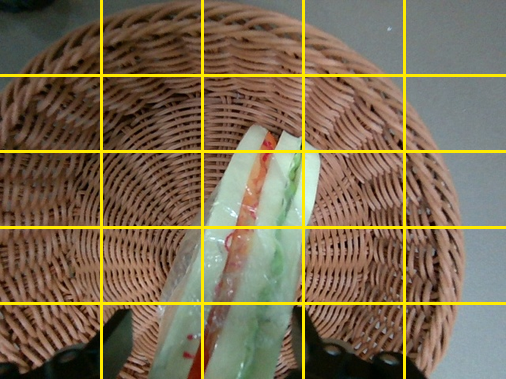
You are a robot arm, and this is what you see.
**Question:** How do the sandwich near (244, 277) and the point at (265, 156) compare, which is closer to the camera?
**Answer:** sandwich near (244, 277)

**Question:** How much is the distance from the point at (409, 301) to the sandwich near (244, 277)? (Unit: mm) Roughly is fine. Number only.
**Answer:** 116

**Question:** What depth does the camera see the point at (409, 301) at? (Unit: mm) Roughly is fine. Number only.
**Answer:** 183

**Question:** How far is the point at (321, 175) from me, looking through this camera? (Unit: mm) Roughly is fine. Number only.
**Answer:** 196

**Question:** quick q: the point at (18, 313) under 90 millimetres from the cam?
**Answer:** no

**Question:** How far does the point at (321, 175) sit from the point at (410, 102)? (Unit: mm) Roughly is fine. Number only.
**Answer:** 76

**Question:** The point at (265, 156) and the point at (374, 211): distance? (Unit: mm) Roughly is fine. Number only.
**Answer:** 84

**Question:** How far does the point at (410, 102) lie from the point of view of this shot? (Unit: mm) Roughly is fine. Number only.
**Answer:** 199

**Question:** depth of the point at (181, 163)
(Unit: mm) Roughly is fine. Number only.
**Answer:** 203

